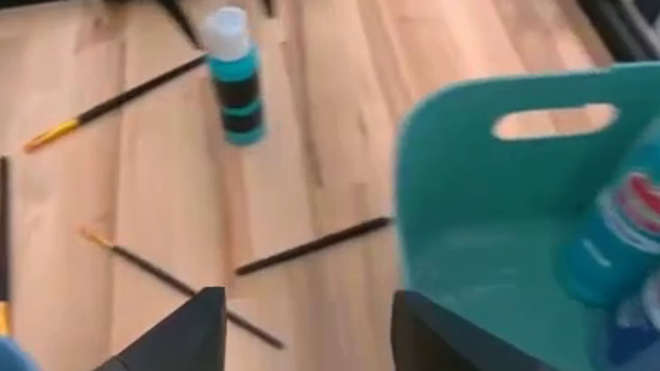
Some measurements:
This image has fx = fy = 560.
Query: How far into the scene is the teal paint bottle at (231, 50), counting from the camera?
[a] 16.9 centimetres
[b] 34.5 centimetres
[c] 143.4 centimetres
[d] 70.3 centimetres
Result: b
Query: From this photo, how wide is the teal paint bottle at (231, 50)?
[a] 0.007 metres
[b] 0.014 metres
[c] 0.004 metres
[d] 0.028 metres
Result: d
